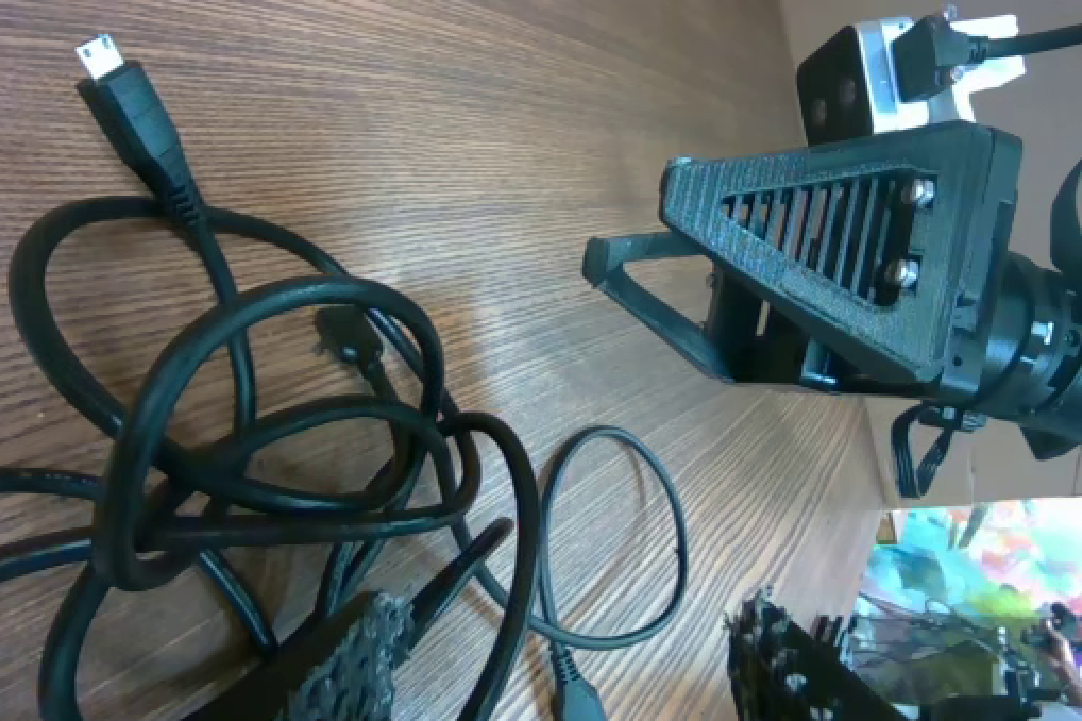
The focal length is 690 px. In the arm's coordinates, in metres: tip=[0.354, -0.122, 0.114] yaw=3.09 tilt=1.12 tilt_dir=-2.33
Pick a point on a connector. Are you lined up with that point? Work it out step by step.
Connector: at (579, 709)
Where the gripper would land if lowered straight down: (146, 609)
Gap right in the image ~ 0.179 m
Gap up in the image ~ -0.043 m
Image right, in the arm's axes = (cos(yaw), sin(yaw)) = (cos(3.09), sin(3.09)) = (-0.999, 0.052)
Image up, in the arm's axes = (-sin(yaw), cos(yaw)) = (-0.052, -0.999)
Move = gap right * image right + gap up * image up = 0.179 * (-0.999, 0.052) + (-0.043) * (-0.052, -0.999) = (-0.177, 0.052) m
Target = tip + move = (0.354, -0.122) + (-0.177, 0.052) = (0.177, -0.070) m
Distance to move = sqrt((-0.177)**2 + 0.052**2) = 0.184 m
Lined up (within 0.02 m)? 0.184 >= 0.02, so no
